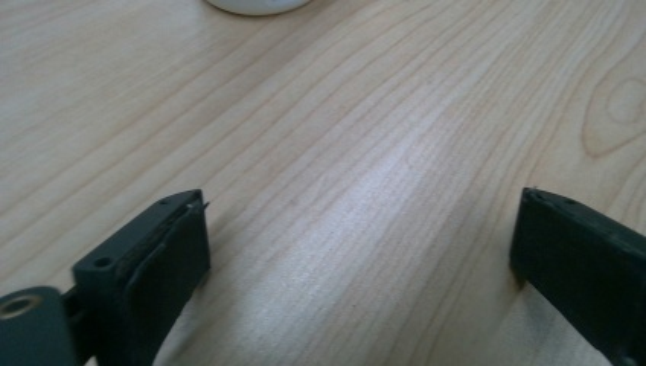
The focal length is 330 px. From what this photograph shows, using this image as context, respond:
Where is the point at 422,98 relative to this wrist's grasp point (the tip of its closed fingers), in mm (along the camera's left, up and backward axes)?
(-27, 39, -9)

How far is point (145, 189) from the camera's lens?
10.8cm

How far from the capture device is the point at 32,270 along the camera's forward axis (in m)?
0.097

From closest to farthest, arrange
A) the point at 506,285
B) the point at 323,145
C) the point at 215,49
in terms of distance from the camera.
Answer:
the point at 506,285 < the point at 323,145 < the point at 215,49

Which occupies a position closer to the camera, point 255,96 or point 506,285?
point 506,285

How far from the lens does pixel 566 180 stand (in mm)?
107

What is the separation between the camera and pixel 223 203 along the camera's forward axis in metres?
0.105

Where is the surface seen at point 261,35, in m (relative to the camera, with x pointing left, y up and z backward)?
(0.026, 0.062, -0.139)

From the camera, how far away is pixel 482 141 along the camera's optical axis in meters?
0.114

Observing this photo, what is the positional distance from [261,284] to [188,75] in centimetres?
8.8

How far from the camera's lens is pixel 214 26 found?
0.142 metres

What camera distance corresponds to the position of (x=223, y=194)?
10.7 centimetres

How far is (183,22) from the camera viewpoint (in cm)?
14.3

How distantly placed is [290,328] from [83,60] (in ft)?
0.443

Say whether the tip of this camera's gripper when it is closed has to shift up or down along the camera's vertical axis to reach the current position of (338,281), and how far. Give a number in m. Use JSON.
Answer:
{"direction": "down", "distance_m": 0.020}

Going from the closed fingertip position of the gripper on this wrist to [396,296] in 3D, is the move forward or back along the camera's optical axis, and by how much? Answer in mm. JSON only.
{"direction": "back", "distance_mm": 22}

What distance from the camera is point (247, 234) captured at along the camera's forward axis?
0.330 ft

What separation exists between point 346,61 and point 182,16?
3.05 inches

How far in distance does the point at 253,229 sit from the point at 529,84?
11.4cm

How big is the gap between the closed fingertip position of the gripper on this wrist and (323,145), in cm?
2.2

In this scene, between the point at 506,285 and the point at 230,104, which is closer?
the point at 506,285

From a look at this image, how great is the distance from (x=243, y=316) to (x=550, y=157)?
111 mm

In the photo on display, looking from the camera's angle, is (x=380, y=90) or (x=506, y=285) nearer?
(x=506, y=285)

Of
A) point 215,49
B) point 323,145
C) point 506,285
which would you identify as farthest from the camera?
point 215,49

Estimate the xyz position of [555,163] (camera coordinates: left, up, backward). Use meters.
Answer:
(-0.078, 0.006, -0.110)

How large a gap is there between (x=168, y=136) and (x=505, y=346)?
0.403 ft

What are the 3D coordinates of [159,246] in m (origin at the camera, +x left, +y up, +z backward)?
(0.032, -0.012, -0.064)
